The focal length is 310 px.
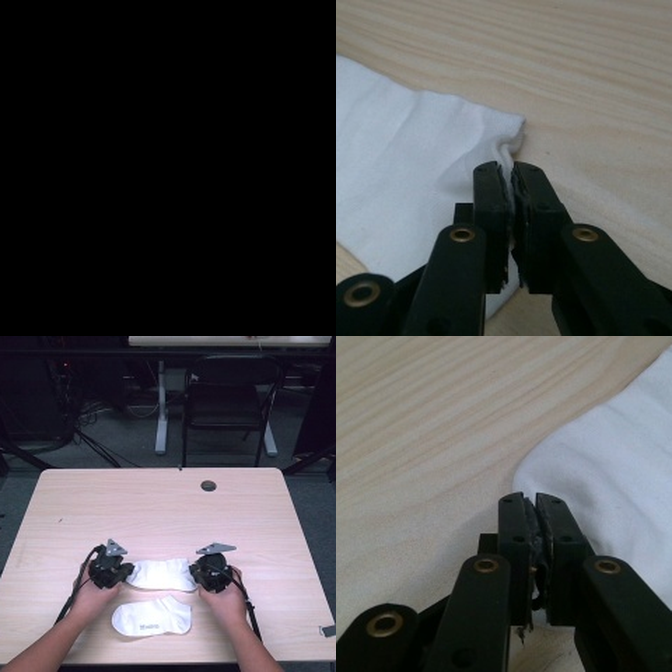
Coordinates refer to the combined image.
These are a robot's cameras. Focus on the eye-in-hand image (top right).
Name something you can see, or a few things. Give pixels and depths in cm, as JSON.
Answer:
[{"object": "sock", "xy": [356, 160], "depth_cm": 12.6}]

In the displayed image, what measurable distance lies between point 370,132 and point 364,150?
1.1 cm

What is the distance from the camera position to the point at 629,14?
174 mm

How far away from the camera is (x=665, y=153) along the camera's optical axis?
13.5cm

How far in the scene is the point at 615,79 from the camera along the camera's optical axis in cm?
15.4

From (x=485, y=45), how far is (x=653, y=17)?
0.305 feet

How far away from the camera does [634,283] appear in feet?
0.187

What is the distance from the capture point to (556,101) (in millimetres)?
149

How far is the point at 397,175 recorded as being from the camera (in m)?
0.119

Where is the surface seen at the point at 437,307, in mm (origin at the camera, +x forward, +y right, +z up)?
(50, -11, -23)

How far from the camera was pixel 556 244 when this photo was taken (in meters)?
0.074

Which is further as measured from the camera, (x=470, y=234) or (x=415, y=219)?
(x=415, y=219)

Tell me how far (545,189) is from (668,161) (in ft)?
0.248

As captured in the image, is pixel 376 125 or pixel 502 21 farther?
pixel 502 21

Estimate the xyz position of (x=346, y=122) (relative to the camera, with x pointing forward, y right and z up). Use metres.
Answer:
(0.141, -0.076, 0.022)

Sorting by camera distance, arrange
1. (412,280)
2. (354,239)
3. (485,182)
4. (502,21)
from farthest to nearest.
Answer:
(502,21), (354,239), (485,182), (412,280)

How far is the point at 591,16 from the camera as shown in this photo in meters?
0.176

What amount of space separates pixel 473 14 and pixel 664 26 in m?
0.105
